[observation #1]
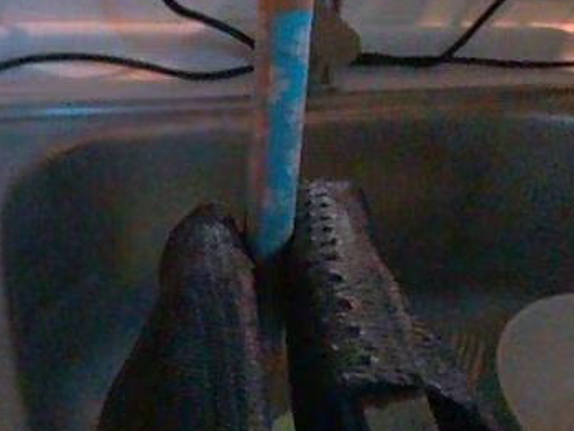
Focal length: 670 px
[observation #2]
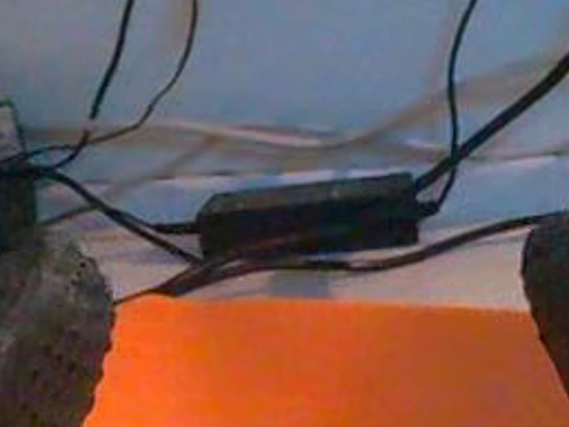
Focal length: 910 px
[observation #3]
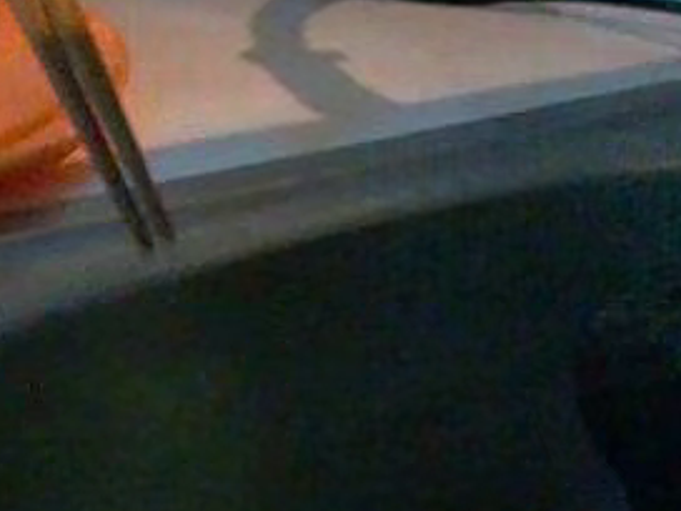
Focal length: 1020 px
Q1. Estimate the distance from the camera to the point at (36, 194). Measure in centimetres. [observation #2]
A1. I'd say 60.0 cm.

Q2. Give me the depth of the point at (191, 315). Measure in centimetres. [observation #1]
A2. I'd say 7.0 cm.

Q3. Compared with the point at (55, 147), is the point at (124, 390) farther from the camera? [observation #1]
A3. No.

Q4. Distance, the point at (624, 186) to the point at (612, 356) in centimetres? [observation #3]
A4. Estimated: 22.5 cm.

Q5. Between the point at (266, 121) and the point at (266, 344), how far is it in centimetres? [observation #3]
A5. Looks like 9.5 cm.

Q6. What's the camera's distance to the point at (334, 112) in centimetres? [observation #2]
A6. Approximately 54.5 cm.

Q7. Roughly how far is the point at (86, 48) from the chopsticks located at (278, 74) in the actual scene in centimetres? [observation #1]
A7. 37.7 cm or so.

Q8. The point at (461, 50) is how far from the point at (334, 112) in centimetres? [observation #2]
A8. Roughly 8.4 cm in a straight line.

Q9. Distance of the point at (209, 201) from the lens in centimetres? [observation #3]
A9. About 26.2 cm from the camera.

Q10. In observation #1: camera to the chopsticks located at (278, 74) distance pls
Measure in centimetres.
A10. About 8.2 cm.

